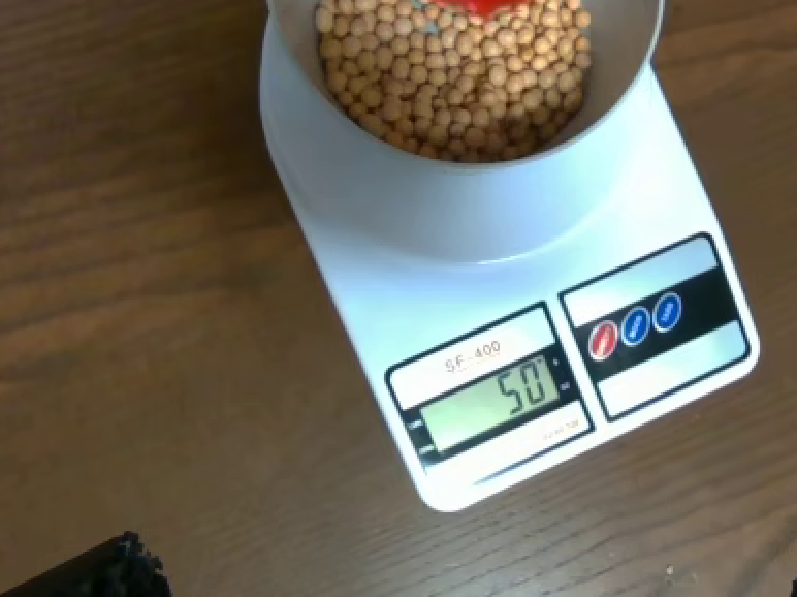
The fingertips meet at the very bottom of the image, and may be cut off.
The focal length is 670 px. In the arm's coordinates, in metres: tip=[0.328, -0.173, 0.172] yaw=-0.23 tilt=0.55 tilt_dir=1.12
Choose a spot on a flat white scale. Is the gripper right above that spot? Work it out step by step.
Flat white scale: at (366, 267)
Where the gripper would land: (421, 474)
Error right in the image ≈ -0.022 m
Error up in the image ≈ 0.077 m
Image right, in the arm's axes = (cos(yaw), sin(yaw)) = (cos(-0.23), sin(-0.23)) = (0.974, -0.228)
Image up, in the arm's axes = (-sin(yaw), cos(yaw)) = (0.228, 0.974)
Move = error right × image right + error up × image up = -0.022 × (0.974, -0.228) + 0.077 × (0.228, 0.974) = (-0.004, 0.080) m
New position = tip + move = (0.328, -0.173) + (-0.004, 0.080) = (0.324, -0.093) m
Distance to move = √((-0.004)² + 0.080²) = 0.080 m
Lined up (within 0.02 m)? 0.080 ≥ 0.02, so no
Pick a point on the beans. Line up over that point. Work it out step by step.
Beans: at (459, 71)
Where the gripper would land: (421, 474)
Error right in the image ≈ 0.009 m
Error up in the image ≈ 0.139 m
Image right, in the arm's axes = (cos(yaw), sin(yaw)) = (cos(-0.23), sin(-0.23)) = (0.974, -0.228)
Image up, in the arm's axes = (-sin(yaw), cos(yaw)) = (0.228, 0.974)
Move = error right × image right + error up × image up = 0.009 × (0.974, -0.228) + 0.139 × (0.228, 0.974) = (0.040, 0.133) m
New position = tip + move = (0.328, -0.173) + (0.040, 0.133) = (0.368, -0.040) m
Distance to move = √(0.040² + 0.133²) = 0.139 m
Already lined up (within 0.02 m)? 0.139 ≥ 0.02, so no
